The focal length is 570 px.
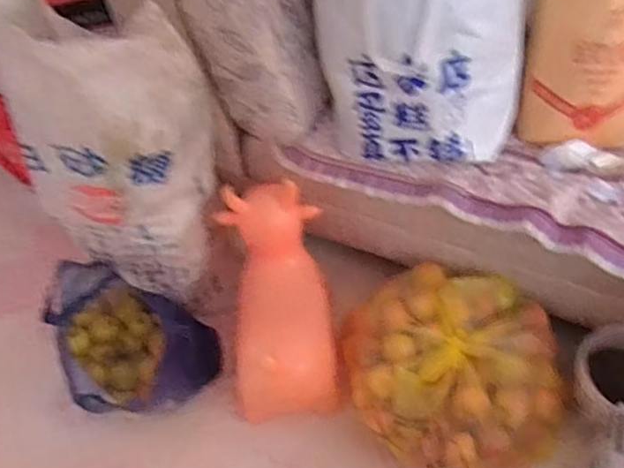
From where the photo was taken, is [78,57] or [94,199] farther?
[94,199]

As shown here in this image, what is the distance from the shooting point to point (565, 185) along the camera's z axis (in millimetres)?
1137

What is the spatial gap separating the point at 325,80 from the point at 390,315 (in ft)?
1.753

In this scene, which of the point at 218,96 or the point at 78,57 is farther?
the point at 218,96

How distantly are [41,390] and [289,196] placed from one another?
2.380 ft

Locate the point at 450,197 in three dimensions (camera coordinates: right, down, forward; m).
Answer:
(0.299, -0.078, 1.198)

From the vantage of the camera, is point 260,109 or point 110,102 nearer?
point 110,102

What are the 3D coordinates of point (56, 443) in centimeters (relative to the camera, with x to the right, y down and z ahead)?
(-55.9, 46.5, 129.9)

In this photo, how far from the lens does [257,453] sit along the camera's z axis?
1.243 m

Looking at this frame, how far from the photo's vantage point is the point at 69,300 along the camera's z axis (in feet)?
4.195

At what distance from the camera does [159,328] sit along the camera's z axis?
1293 mm

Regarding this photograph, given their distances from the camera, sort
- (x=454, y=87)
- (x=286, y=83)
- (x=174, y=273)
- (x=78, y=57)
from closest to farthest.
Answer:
(x=78, y=57), (x=454, y=87), (x=286, y=83), (x=174, y=273)

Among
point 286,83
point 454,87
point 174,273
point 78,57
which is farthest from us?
point 174,273

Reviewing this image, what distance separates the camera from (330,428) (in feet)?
4.106

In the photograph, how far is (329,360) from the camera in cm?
126.3

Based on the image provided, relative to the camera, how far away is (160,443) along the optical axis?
127.9 cm

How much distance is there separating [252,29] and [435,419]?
844 millimetres

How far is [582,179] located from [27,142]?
108.9 cm

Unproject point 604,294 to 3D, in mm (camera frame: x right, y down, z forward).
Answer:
(632, 130, 1155)

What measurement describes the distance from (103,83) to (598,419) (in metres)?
1.153

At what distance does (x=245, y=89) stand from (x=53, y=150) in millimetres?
376

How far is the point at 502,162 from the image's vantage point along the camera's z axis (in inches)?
48.01

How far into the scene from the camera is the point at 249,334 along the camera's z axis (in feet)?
4.121
